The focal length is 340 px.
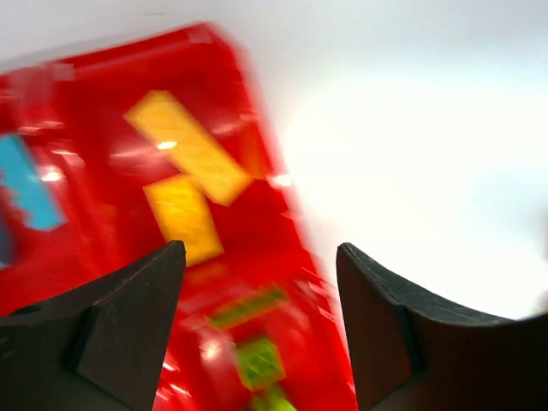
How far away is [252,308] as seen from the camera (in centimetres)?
27.2

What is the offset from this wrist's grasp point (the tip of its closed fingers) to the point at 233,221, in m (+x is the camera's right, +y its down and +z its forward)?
(-0.025, -0.008, 0.129)

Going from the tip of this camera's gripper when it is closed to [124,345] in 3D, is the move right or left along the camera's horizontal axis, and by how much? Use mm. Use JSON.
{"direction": "left", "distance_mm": 34}

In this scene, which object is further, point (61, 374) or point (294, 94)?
point (294, 94)

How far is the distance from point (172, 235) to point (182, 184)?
3.9 centimetres

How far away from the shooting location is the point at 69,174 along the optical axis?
191 millimetres

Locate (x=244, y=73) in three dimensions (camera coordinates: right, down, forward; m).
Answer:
(-0.016, -0.085, 0.207)

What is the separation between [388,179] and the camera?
320 millimetres

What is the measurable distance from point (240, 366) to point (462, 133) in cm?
31.0

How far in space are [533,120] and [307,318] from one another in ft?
1.066

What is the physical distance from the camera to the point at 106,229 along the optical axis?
198mm

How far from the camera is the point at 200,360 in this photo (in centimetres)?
27.7

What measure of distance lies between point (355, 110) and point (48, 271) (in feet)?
0.937

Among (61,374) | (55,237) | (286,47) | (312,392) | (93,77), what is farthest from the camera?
(312,392)

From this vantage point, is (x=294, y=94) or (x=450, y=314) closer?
(x=450, y=314)

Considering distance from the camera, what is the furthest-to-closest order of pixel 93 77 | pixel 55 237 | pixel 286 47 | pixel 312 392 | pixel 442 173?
pixel 442 173 > pixel 312 392 > pixel 286 47 > pixel 55 237 > pixel 93 77

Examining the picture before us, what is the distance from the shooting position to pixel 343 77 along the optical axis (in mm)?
299

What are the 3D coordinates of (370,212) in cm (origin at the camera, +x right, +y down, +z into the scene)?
(9.5, 0.2, 31.8)

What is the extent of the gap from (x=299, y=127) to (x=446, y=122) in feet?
0.513

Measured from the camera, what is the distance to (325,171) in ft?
0.993

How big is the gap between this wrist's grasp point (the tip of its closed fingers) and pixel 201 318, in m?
0.084

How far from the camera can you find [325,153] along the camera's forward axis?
301 mm

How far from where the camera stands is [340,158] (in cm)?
30.5

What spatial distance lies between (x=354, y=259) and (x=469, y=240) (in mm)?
295

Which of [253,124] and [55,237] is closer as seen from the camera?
[253,124]

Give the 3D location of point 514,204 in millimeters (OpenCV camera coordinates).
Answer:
(267, -7, 363)

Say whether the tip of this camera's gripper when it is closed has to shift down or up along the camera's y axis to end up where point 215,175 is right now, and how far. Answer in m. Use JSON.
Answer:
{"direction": "up", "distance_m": 0.045}
